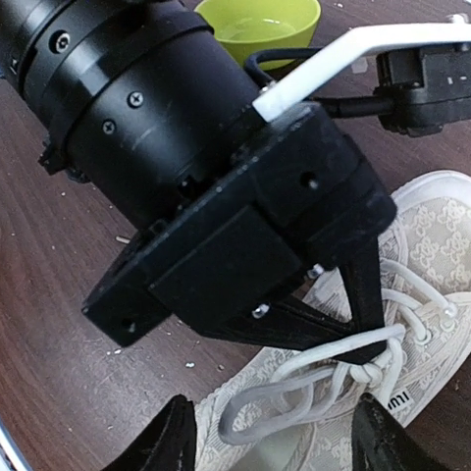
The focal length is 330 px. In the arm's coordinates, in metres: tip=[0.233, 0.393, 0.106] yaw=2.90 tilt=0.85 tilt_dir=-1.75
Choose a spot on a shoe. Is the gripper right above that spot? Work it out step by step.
Shoe: at (280, 416)
Spot straight below the gripper: (277, 404)
Error right in the picture ~ 0.000 m
Error up in the picture ~ -0.005 m
Picture right, in the arm's axes = (cos(yaw), sin(yaw)) = (cos(2.90), sin(2.90)) = (-0.971, 0.239)
Picture up, in the arm's axes = (-sin(yaw), cos(yaw)) = (-0.239, -0.971)
Move = error right * picture right + error up * picture up = 0.000 * (-0.971, 0.239) + (-0.005) * (-0.239, -0.971) = (0.001, 0.005) m
New position = tip + move = (0.233, 0.393) + (0.001, 0.005) = (0.234, 0.398) m
Length of the move = sqrt(0.001**2 + 0.005**2) = 0.005 m
Lined up (within 0.02 m)? 0.005 < 0.02, so yes
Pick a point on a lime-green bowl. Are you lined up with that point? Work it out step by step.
Lime-green bowl: at (249, 26)
Spot straight below the gripper: (277, 404)
Error right in the picture ~ -0.021 m
Error up in the picture ~ 0.315 m
Picture right, in the arm's axes = (cos(yaw), sin(yaw)) = (cos(2.90), sin(2.90)) = (-0.971, 0.239)
Picture up, in the arm's axes = (-sin(yaw), cos(yaw)) = (-0.239, -0.971)
Move = error right * picture right + error up * picture up = -0.021 * (-0.971, 0.239) + 0.315 * (-0.239, -0.971) = (-0.055, -0.311) m
New position = tip + move = (0.233, 0.393) + (-0.055, -0.311) = (0.178, 0.082) m
Length of the move = sqrt((-0.055)**2 + (-0.311)**2) = 0.316 m
Lined up (within 0.02 m)? 0.316 >= 0.02, so no
